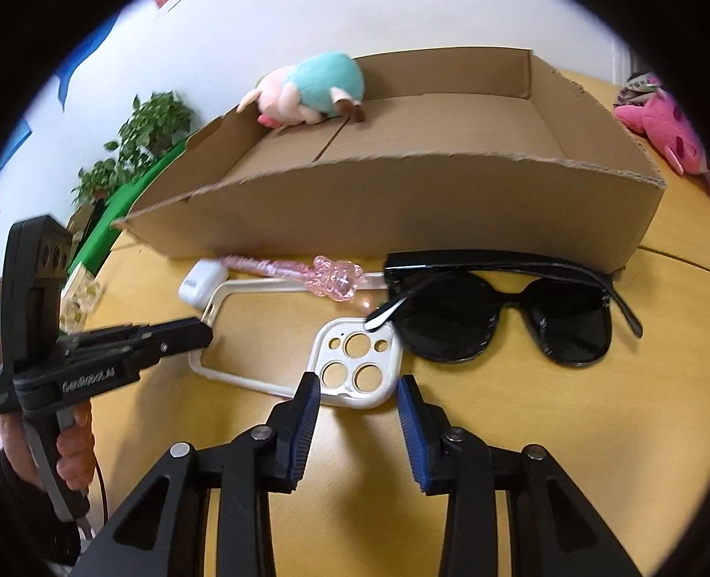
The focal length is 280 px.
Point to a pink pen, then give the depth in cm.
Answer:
(309, 273), 16.3 cm

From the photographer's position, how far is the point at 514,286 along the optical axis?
5.39 inches

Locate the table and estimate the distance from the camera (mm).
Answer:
(578, 423), 86 mm

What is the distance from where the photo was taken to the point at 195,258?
25.5 cm

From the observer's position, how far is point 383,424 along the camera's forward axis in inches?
4.65

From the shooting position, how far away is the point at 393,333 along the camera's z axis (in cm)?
13.4

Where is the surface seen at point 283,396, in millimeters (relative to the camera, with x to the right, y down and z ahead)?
(-39, 59, 140)

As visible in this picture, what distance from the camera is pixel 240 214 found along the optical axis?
0.508ft

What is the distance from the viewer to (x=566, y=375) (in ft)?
0.33

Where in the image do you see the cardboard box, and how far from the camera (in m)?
(399, 208), 0.123 m

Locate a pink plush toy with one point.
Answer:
(663, 123)

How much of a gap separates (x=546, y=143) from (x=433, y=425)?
0.929 feet

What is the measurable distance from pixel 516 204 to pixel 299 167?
9.4 cm

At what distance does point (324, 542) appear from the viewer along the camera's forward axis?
8.8 cm

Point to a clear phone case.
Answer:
[282, 338]

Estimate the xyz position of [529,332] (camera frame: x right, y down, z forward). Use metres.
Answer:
(0.090, 0.021, 0.120)

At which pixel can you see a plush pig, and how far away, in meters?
[309,88], 0.282 meters

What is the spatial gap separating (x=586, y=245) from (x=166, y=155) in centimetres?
138.2

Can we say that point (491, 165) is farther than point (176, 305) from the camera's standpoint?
No

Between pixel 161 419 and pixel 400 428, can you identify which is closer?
pixel 400 428

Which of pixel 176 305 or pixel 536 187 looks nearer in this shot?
pixel 536 187

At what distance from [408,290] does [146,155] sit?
143.1 centimetres

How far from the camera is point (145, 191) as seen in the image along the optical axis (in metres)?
0.25
